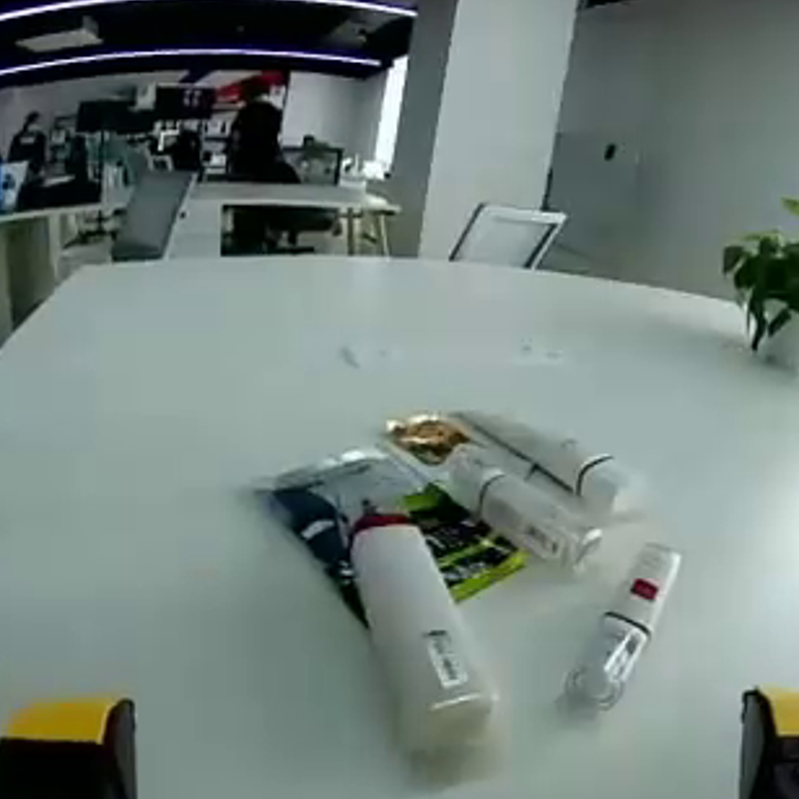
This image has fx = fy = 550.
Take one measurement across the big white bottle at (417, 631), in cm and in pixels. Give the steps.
True size ≈ 4.1 cm
Opposite edges: (375, 643), (460, 620)
Size in the image = √((460 − 375)² + (643 − 620)²) = 88 px
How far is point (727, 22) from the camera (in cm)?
206.3
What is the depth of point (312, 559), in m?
0.320
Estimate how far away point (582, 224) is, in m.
3.428
